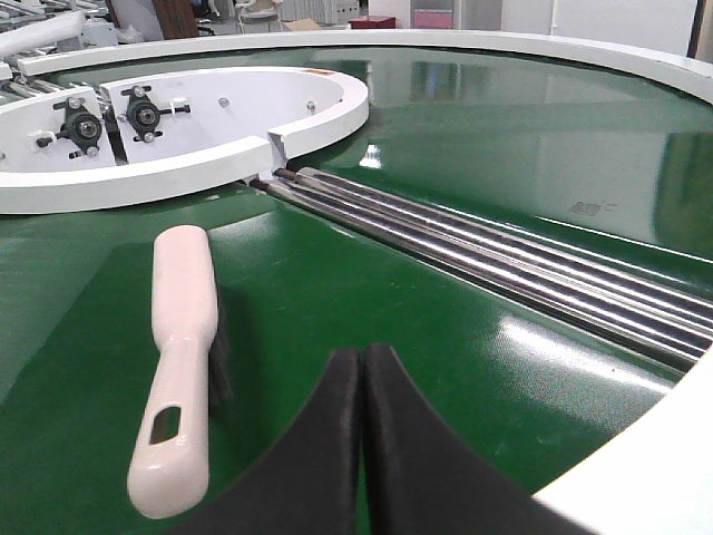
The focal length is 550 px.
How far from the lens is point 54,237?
54.7 centimetres

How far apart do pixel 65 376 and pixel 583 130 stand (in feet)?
2.23

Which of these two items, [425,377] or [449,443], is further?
[425,377]

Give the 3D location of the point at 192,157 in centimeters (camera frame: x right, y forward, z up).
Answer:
(-18.6, 62.2, 10.3)

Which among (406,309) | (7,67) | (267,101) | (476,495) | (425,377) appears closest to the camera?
(476,495)

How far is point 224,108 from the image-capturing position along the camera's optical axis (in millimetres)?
1124

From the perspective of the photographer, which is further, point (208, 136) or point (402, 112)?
point (208, 136)

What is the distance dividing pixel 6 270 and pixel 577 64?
1080mm

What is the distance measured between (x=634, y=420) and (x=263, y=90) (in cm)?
95.7

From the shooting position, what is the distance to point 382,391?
0.317ft

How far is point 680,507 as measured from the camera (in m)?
0.21

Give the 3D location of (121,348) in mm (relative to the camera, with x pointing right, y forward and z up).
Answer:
(-163, 384, -69)

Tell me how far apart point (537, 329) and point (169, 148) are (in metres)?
0.94

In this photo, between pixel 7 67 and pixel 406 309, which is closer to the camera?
pixel 406 309

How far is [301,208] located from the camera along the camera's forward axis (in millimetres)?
579

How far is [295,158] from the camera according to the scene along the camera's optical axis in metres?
0.72

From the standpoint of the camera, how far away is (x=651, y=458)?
0.22m

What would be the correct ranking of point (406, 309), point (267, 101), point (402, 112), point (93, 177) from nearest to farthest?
point (406, 309)
point (93, 177)
point (402, 112)
point (267, 101)

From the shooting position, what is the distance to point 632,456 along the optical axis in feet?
0.73

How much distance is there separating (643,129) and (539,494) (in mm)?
656

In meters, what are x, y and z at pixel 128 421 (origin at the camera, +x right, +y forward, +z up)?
(-0.132, 0.321, -0.100)

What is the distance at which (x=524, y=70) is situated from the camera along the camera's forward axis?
111.9 centimetres

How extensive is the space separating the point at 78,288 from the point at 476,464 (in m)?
0.46
